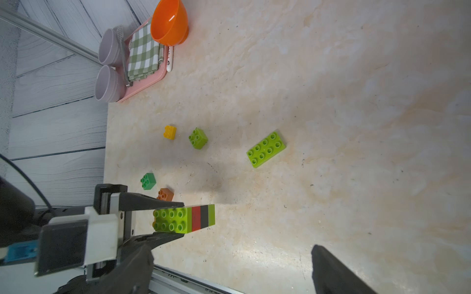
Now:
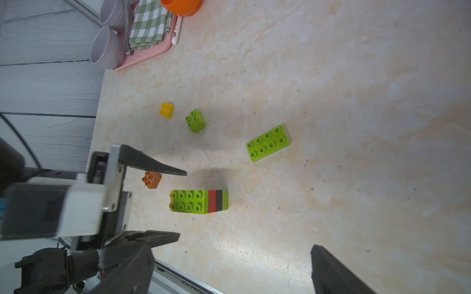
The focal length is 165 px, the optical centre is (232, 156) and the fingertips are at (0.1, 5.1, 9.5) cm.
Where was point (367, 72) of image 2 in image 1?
[345, 73]
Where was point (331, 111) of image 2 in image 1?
[318, 112]
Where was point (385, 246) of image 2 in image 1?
[383, 226]
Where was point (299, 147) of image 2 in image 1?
[294, 149]
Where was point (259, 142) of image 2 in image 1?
[258, 150]
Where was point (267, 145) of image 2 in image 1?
[265, 151]
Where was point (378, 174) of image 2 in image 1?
[368, 162]
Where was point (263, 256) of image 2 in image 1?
[276, 253]
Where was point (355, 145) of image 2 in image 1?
[343, 139]
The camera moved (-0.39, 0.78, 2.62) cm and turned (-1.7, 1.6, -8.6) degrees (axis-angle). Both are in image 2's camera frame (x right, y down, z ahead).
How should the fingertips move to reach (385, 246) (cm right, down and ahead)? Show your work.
In image 1: (383, 226)
Lens distortion: small, but non-square pixels can throw off triangulation
Depth ≈ 18.3 cm
Right of the camera ≈ 17.0 cm
Down from the camera ≈ 9.3 cm
From the fingertips = (right, down, depth) - fingertips = (17.0, 9.3, 18.3) - (0.1, 5.1, 9.5) = (16.9, 4.2, 8.8) cm
Between the fingers? no
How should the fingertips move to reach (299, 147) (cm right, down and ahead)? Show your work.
In image 1: (294, 149)
Lens distortion: small
Corrected for the turn = (294, 149) rotated by (1.7, -1.6, 8.6) degrees = (290, 153)
Disparity in x = 290 - 299 = -9 px, too small to triangulate
Depth ≈ 24.2 cm
Right of the camera = (x - centre x) * depth / focal length = (299 - 232) * 24.2 / 165 = 9.8 cm
Down from the camera = (y - centre y) * depth / focal length = (147 - 156) * 24.2 / 165 = -1.3 cm
From the fingertips = (right, down, depth) - fingertips = (9.8, -1.3, 24.2) - (0.1, 5.1, 9.5) = (9.7, -6.4, 14.7) cm
Between the fingers? no
